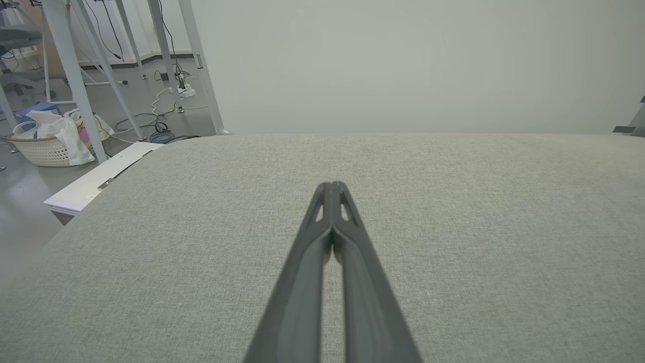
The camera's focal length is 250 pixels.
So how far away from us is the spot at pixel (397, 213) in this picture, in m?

0.278 m

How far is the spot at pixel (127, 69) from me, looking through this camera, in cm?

246.2 cm

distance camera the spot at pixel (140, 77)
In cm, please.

224.5 cm

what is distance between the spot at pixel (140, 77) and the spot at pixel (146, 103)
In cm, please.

81.9 cm

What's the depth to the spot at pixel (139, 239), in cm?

26.7 cm

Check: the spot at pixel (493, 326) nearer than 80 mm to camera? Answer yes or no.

no

